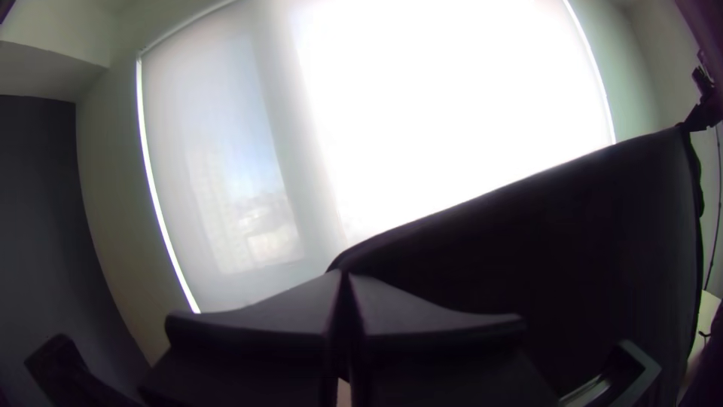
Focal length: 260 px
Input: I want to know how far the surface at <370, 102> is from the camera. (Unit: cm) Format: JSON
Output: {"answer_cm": 70}
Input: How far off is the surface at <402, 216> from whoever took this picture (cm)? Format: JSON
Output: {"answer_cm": 74}
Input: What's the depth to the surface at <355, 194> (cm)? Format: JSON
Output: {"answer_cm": 74}
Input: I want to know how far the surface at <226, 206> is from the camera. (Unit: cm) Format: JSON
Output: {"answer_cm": 77}
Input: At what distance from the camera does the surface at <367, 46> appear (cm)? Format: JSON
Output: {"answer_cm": 68}
